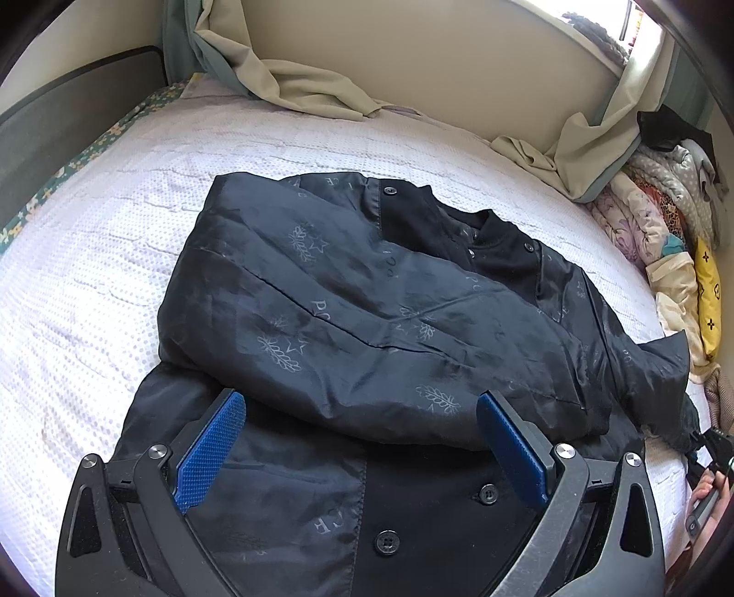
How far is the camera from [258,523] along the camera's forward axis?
10.7cm

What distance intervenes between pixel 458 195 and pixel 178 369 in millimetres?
445

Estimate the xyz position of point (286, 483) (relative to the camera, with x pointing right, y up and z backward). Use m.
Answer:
(-0.039, -0.091, -0.127)

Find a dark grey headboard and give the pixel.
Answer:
(69, 109)

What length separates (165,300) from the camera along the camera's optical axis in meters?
0.162

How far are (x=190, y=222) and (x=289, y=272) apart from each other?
0.636ft

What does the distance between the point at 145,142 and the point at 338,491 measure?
67.9cm

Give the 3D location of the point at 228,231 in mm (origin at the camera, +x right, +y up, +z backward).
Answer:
(-93, 57, -180)

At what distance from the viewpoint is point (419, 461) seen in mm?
154

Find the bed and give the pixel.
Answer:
(92,275)

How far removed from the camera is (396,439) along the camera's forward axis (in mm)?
143

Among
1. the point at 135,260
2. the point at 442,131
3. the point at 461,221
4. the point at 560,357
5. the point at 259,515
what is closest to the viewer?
the point at 259,515

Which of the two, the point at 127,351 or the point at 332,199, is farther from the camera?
the point at 332,199

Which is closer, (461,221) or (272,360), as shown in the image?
(272,360)

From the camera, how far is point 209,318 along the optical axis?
0.500 ft

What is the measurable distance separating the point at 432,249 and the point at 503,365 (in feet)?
0.462

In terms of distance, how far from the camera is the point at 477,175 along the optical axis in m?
0.493

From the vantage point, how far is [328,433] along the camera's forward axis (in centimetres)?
15.3

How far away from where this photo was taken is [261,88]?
0.478 m
